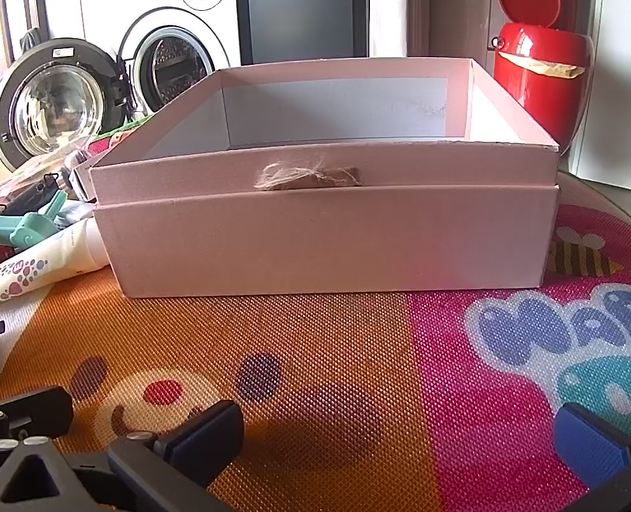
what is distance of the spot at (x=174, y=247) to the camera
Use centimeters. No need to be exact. Maybe 21 centimeters.
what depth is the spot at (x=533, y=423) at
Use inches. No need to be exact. The camera is 6 inches from the spot at (x=533, y=423).
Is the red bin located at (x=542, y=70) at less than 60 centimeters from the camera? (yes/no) no
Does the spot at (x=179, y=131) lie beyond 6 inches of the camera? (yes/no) yes
